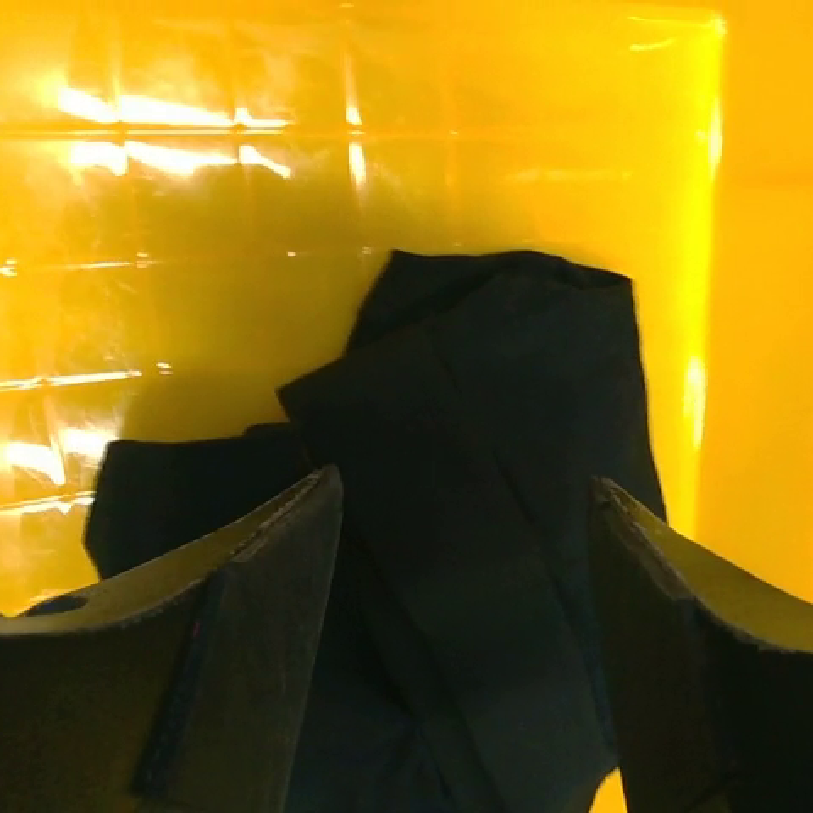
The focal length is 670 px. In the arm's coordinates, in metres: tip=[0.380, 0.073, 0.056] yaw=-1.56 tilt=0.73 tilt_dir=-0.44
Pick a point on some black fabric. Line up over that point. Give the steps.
Black fabric: pixel (485, 388)
Spot straight below the gripper: (436, 462)
Offset right in the picture ≈ 0.013 m
Offset up in the picture ≈ 0.017 m
Picture right, in the arm's axes = (cos(yaw), sin(yaw)) = (cos(-1.56), sin(-1.56)) = (0.011, -1.000)
Picture up, in the arm's axes = (-sin(yaw), cos(yaw)) = (1.000, 0.011)
Move = offset right × picture right + offset up × picture up = 0.013 × (0.011, -1.000) + 0.017 × (1.000, 0.011) = (0.017, -0.013) m
Target = tip + move = (0.380, 0.073) + (0.017, -0.013) = (0.397, 0.060) m
Distance to move = √(0.017² + (-0.013)²) = 0.021 m
Lined up before moving (within 0.02 m)? 0.021 ≥ 0.02, so no
